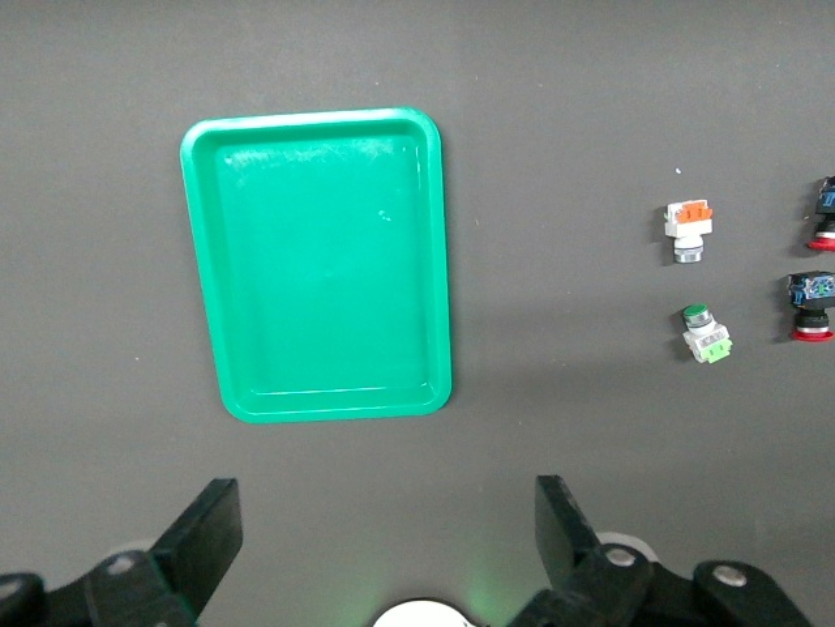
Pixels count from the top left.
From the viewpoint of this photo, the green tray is 564 millimeters away.
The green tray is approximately 265 millimeters in width.
